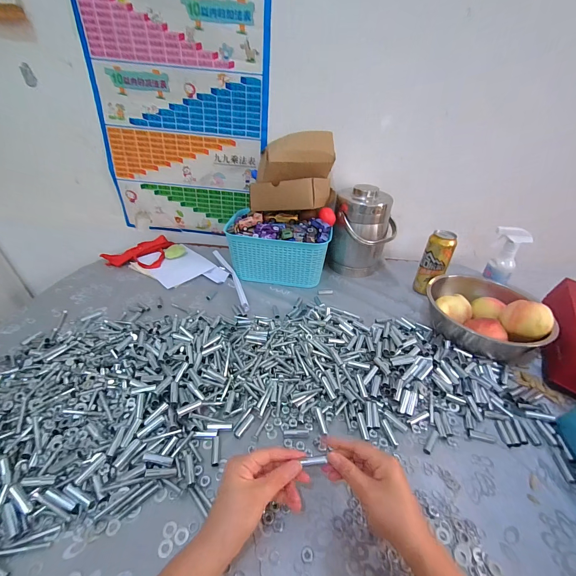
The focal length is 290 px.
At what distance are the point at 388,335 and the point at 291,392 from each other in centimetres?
22.8

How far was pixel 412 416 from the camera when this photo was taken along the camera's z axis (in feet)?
1.55

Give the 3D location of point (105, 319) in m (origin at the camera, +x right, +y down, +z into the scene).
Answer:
(-0.404, 0.070, 0.634)

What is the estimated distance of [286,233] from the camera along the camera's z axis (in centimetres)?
71.2

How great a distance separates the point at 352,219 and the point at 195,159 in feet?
1.59

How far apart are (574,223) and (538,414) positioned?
0.85m

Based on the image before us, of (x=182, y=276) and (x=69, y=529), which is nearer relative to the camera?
(x=69, y=529)

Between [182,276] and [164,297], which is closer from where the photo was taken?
[164,297]

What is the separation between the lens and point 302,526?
35.3 centimetres

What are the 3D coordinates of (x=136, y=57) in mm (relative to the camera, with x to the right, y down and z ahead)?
(-377, -571, 712)

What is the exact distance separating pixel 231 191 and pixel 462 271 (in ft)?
2.51

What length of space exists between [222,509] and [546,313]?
0.64 metres

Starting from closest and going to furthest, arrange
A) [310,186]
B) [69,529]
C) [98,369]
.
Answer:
[69,529] < [98,369] < [310,186]

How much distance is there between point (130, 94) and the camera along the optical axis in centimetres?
76.1

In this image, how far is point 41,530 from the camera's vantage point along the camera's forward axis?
1.110ft

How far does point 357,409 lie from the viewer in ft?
1.56

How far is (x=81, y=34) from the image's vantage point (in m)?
0.70

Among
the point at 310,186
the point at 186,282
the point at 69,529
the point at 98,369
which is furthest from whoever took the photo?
the point at 186,282

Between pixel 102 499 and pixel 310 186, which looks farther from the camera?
pixel 310 186

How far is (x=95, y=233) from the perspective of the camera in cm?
107.3

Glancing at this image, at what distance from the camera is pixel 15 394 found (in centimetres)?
44.2

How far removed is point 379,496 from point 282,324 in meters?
0.36

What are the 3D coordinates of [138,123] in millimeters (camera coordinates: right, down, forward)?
(-415, -457, 795)
